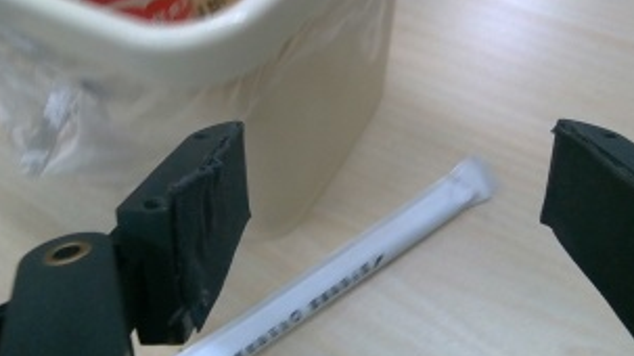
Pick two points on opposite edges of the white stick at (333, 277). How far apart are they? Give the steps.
Actual size: about 1.7 cm
Edge pixels: (323, 262), (343, 292)
Size in pixels = sqrt((343 - 323)^2 + (292 - 262)^2) = 36 px
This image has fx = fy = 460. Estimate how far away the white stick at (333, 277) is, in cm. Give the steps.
Depth = focal length * actual size / size in pixels = 460 * 1.7 / 36 = 21.7 cm
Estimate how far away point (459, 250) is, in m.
0.233
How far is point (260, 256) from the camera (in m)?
0.231
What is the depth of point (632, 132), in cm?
27.7
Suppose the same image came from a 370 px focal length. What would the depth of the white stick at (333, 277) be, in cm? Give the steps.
Depth = focal length * actual size / size in pixels = 370 * 1.7 / 36 = 17.5 cm
